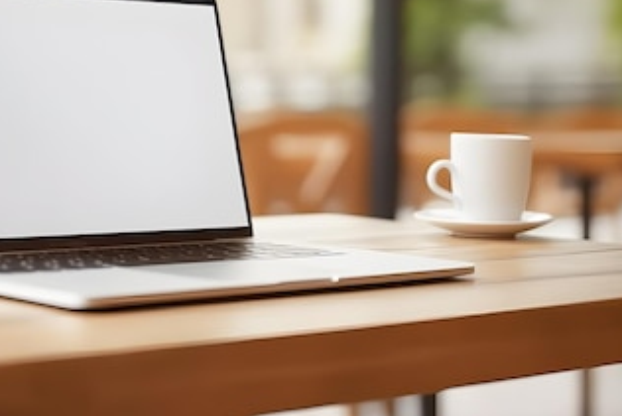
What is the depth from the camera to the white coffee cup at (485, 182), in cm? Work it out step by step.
Opposite edges: (425, 176), (531, 176)
Real span across the line of sight ≈ 10.2 cm
Span in the image = 531 - 425 = 106 px
Focal length ≈ 1350 px
Distance = focal length * real span / span in the image = 1350 * 10.2 / 106 = 129.9 cm
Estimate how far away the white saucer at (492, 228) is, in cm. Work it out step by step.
Opposite edges: (413, 215), (552, 220)
Real span across the line of sight ≈ 13.4 cm
Span in the image = sqrt((552 - 413)^2 + (220 - 215)^2) = 139 px
Distance = focal length * real span / span in the image = 1350 * 13.4 / 139 = 130.1 cm
